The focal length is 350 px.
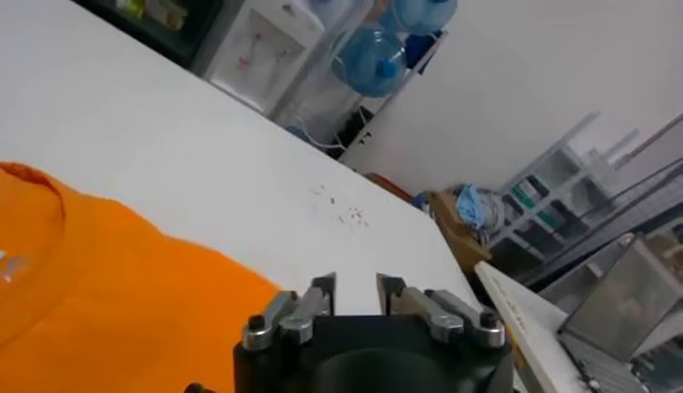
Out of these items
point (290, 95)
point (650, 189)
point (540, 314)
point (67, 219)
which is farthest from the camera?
point (650, 189)

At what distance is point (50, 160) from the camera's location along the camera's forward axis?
0.928ft

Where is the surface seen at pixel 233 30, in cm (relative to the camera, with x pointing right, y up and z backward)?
(-41.4, 62.6, -129.1)

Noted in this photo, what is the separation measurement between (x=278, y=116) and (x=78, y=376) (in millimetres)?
1665

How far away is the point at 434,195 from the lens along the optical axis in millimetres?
2387

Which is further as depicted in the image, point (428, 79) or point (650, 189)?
point (650, 189)

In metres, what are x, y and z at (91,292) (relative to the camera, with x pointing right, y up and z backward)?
(-0.168, -0.061, -0.230)

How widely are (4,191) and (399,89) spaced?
148.4cm

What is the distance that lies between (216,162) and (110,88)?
0.141 meters

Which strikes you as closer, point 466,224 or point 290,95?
point 290,95

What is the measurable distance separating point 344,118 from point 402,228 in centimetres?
143.3

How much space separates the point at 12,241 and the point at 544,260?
301.2 cm

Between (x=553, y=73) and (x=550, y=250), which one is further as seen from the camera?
(x=550, y=250)

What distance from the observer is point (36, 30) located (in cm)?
38.2

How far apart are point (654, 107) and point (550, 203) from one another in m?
0.888

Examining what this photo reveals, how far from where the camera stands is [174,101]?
462mm

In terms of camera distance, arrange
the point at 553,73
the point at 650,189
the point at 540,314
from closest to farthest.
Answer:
1. the point at 540,314
2. the point at 553,73
3. the point at 650,189

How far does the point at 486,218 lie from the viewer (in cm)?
232.3

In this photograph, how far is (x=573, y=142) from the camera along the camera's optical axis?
2.361m

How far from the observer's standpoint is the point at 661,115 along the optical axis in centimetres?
232.9

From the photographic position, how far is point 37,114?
0.306 meters

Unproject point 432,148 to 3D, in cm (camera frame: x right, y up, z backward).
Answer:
(56.1, 32.4, -223.7)

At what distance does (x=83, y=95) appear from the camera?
1.179 feet
